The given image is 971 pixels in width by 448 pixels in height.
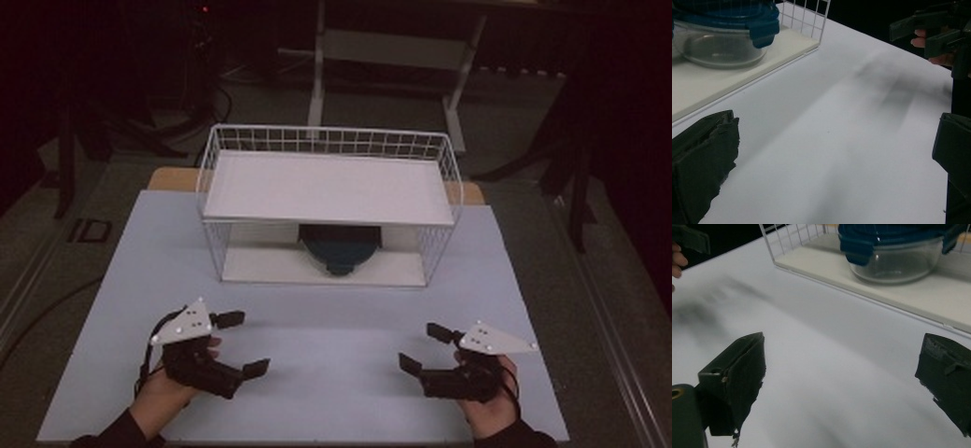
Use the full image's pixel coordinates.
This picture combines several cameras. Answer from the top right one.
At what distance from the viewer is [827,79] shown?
1.099 feet

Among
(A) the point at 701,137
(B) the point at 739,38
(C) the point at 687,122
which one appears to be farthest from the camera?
(B) the point at 739,38

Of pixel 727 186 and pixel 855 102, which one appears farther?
pixel 855 102

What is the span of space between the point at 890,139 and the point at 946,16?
7.87 inches

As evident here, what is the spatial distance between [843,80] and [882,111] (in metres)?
0.086

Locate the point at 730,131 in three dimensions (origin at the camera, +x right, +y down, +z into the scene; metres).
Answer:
(-0.033, 0.007, 0.072)

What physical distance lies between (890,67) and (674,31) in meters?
0.372

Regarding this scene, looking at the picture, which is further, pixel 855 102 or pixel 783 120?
pixel 855 102

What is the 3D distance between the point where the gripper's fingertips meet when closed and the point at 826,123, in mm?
142

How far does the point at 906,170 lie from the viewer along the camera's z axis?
228 mm

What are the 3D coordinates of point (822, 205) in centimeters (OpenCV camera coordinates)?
(0.0, 8.2, 17.6)

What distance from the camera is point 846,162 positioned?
0.217m

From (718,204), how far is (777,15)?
0.749 ft

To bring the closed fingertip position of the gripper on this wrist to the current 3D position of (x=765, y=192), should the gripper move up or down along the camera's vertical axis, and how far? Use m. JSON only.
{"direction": "down", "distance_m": 0.062}

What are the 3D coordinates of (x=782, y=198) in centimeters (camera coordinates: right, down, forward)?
(-3.3, 7.4, 17.3)

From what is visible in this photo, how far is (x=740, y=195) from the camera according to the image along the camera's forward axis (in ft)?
0.545

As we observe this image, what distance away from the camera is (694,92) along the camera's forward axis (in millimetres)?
223

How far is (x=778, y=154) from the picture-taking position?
20.5cm

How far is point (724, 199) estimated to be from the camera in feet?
0.527

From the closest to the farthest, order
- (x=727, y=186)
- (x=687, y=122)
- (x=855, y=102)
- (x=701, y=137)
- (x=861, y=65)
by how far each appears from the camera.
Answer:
(x=701, y=137) < (x=727, y=186) < (x=687, y=122) < (x=855, y=102) < (x=861, y=65)

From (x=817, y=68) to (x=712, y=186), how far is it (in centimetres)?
31.0

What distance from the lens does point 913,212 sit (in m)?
0.191

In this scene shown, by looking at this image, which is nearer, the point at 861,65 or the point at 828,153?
the point at 828,153

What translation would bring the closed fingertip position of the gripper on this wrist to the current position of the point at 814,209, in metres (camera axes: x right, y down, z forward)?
(-0.012, 0.076, 0.058)

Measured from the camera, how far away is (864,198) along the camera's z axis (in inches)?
7.51

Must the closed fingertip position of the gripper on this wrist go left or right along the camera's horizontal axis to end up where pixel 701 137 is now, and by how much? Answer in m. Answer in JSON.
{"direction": "left", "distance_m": 0.043}

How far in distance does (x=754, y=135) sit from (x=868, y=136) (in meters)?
0.137
